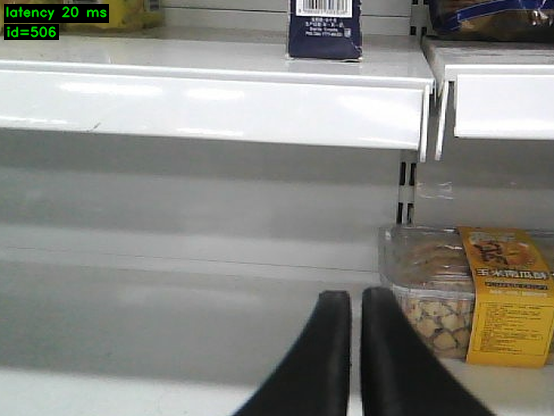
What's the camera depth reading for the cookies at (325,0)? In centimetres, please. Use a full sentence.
In camera coordinates, the cookies at (325,0) has a depth of 30.9 cm.
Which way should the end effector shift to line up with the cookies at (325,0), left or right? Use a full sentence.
Horizontally, the cookies at (325,0) is offset from the gripper to the left.
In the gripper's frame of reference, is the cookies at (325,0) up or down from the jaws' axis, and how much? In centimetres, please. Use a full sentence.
From the hand camera's perspective, the cookies at (325,0) is offset from the gripper centerline by 5.6 cm up.
